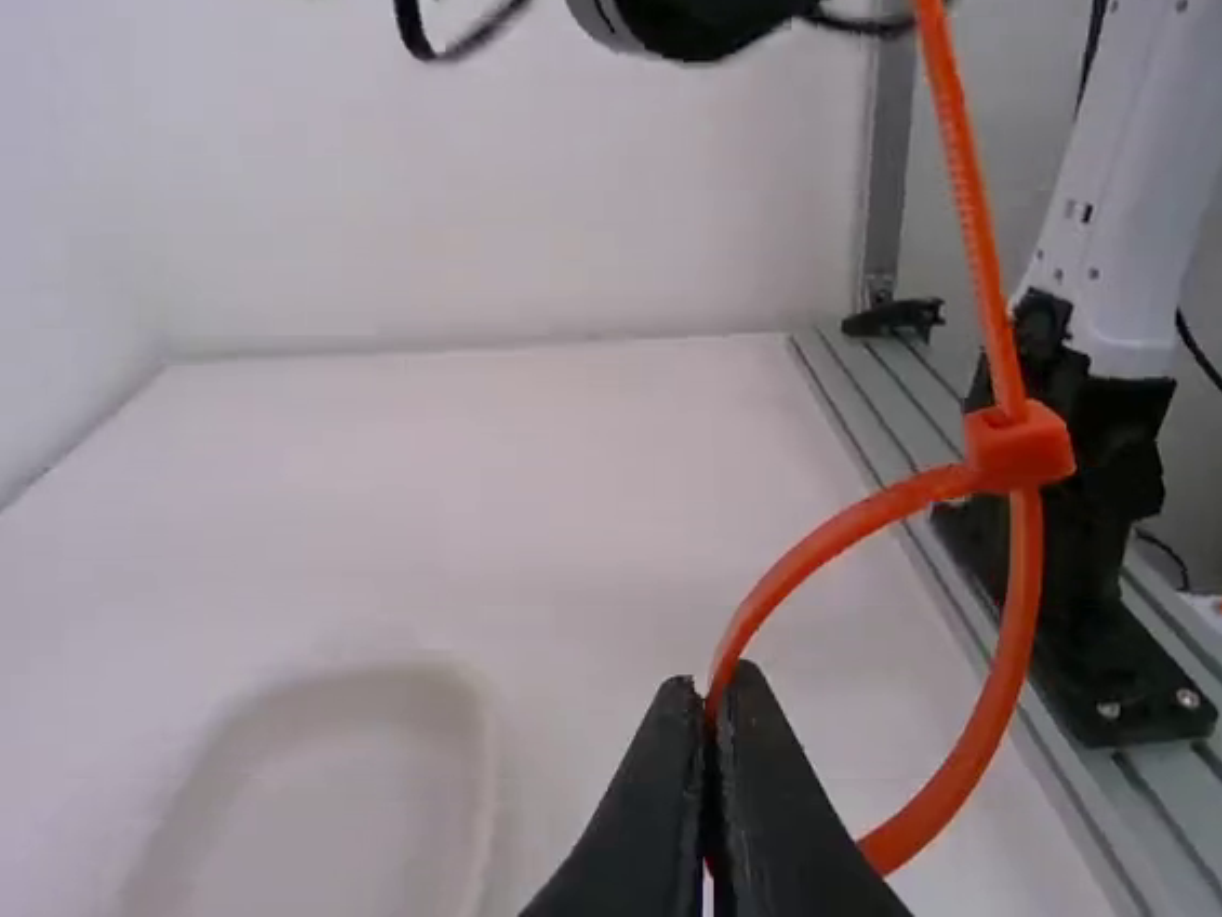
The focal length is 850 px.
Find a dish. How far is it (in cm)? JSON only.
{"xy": [323, 747], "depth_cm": 42.2}
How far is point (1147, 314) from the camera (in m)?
0.376
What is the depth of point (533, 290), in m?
0.941
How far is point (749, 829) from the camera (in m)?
0.061
